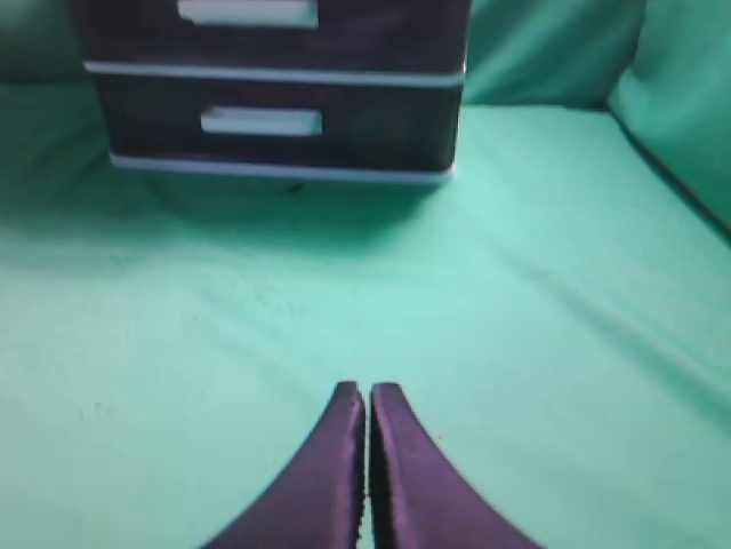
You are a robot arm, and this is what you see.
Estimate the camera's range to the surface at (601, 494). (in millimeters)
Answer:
Somewhere near 237 mm.
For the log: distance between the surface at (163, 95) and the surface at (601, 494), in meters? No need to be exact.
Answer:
About 0.43 m apart.
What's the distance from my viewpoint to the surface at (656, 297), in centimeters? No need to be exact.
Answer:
Maybe 35 cm.
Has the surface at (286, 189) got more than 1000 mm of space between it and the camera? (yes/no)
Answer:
No
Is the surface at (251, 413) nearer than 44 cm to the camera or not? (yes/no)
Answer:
Yes
